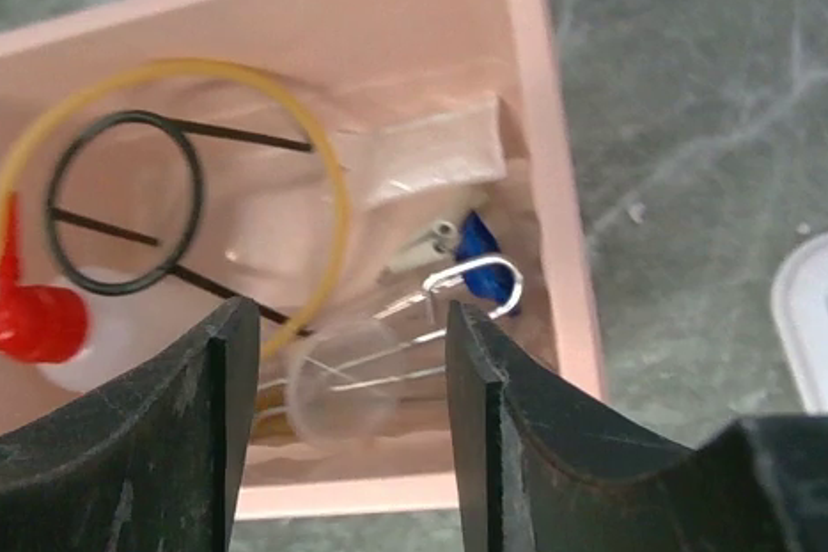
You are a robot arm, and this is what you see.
If a person looks straight into the lens, is the red-capped squeeze bottle seen at <36, 322> on their left side relative to the blue-based cylinder seen at <360, 378>?
no
Which half of the photo should I crop off to keep the red-capped squeeze bottle seen at <36, 322>, left or right?
right
